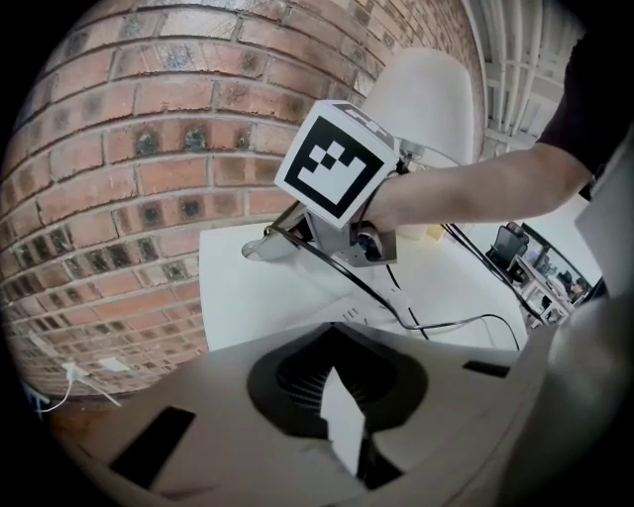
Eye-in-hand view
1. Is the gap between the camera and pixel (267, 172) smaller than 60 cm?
Yes.
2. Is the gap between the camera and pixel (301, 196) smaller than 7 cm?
No.
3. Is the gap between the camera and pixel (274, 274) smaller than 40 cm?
Yes.
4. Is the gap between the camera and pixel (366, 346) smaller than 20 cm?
Yes.
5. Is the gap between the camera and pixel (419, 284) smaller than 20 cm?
No.
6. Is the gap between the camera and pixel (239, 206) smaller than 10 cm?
No.
